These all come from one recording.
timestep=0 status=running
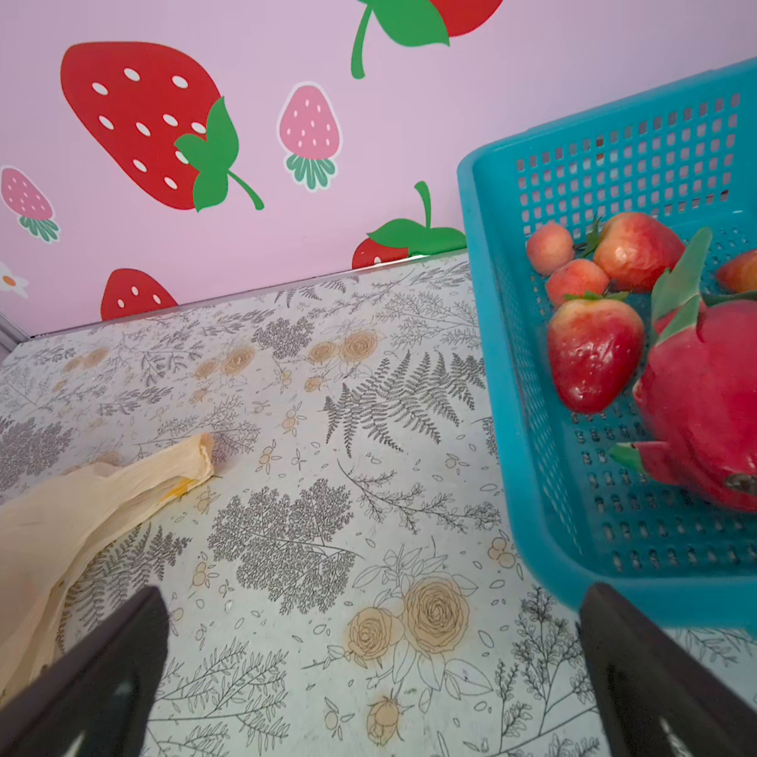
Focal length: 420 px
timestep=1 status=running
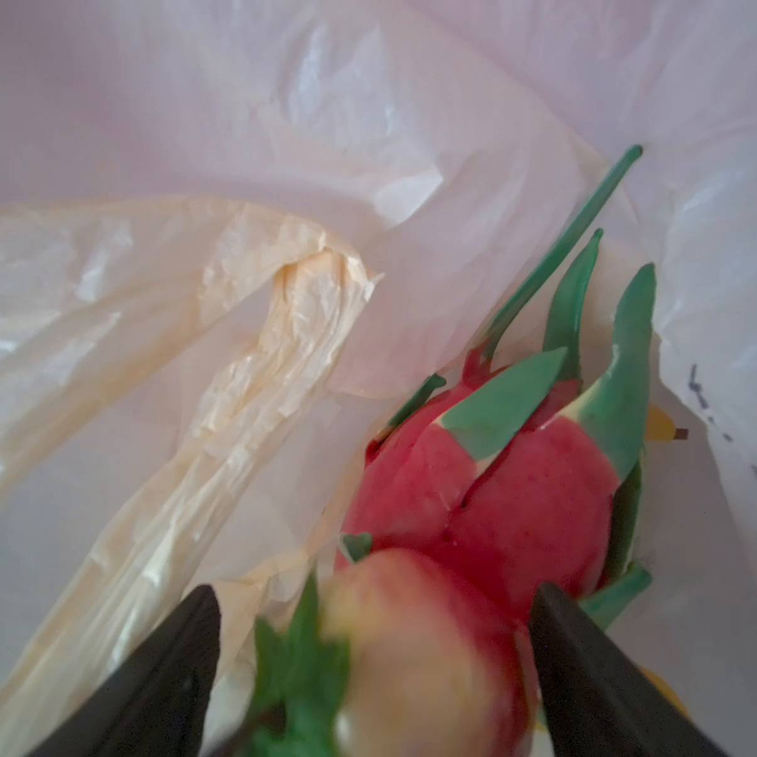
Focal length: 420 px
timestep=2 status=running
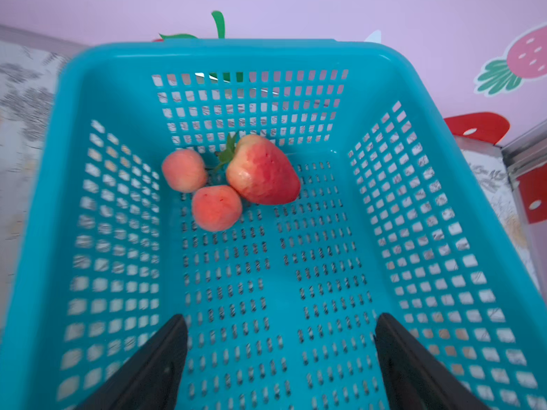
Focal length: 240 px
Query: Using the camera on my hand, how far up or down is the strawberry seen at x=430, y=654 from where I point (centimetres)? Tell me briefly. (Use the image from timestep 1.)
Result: That's 0.4 centimeters down, gripper frame.
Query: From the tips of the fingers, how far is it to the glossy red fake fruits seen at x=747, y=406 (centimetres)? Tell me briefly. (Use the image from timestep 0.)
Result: The gap is 18.2 centimeters.
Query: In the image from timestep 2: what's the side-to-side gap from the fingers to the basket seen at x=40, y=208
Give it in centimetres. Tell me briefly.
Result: Just about 11.8 centimeters to the left.
